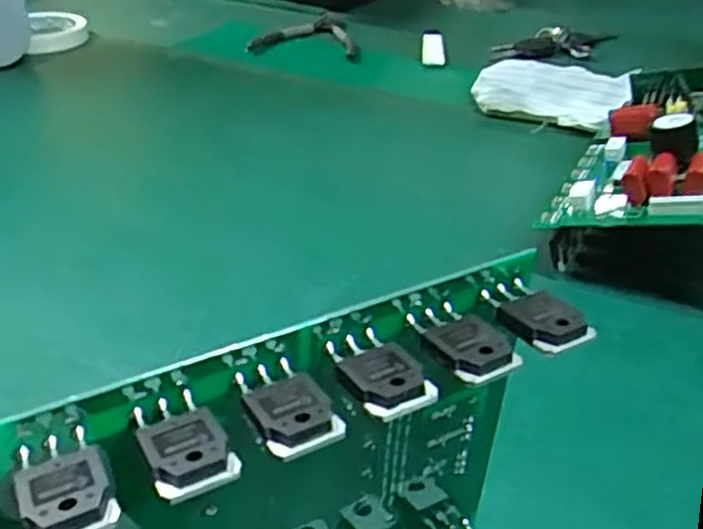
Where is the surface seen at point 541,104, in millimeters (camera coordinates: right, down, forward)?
(155, -130, 607)

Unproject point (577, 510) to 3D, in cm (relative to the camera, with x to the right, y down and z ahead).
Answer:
(8.8, 9.6, 28.9)

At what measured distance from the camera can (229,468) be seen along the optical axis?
143 millimetres

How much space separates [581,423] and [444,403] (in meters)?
0.135

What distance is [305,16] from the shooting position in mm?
856

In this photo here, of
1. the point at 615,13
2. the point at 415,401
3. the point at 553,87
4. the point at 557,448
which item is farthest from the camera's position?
the point at 615,13

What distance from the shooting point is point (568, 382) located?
34.3 cm

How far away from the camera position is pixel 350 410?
0.639ft

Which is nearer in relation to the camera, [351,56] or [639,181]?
[639,181]

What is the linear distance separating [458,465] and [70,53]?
670mm

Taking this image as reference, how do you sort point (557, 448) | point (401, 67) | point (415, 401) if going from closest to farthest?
point (415, 401), point (557, 448), point (401, 67)

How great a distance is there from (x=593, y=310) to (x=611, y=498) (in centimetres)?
11.9

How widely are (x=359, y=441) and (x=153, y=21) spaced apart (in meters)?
0.733

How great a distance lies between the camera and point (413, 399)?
16.1 cm

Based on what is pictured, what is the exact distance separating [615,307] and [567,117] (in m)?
0.235

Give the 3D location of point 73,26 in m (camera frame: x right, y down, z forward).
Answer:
(-0.288, -0.247, 0.772)

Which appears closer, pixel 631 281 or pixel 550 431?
pixel 550 431

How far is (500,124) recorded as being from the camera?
2.030ft

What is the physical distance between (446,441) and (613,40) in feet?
2.306

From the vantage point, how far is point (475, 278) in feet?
0.649

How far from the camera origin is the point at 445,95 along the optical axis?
648mm

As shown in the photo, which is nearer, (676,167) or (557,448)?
(557,448)

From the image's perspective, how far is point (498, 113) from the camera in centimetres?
61.4
